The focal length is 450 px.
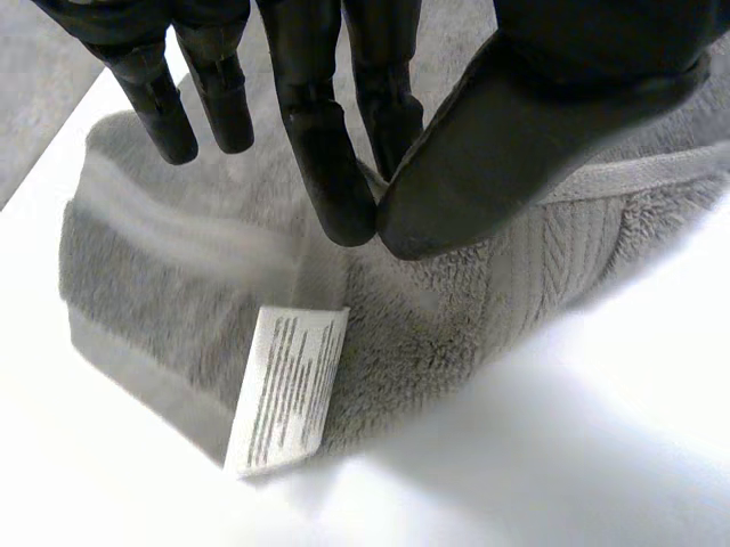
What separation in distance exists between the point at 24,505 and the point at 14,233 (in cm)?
32.4

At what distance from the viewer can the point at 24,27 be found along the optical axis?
509 millimetres

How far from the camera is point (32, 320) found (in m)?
0.359

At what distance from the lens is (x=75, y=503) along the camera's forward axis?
9.59 inches

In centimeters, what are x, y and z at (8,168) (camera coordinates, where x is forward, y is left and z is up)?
(52.1, 42.0, 12.9)

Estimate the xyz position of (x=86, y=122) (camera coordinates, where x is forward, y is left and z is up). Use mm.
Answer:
(514, 325, 180)

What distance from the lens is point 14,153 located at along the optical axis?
522 mm

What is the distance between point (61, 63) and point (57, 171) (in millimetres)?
158

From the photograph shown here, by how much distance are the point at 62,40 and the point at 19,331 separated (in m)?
0.385

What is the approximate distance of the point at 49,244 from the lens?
41.1cm

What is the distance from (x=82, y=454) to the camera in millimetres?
259

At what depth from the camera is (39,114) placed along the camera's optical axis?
0.533 meters

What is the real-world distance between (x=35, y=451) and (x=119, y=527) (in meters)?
0.104

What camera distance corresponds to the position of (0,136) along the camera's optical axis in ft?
1.674

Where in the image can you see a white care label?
(285,388)
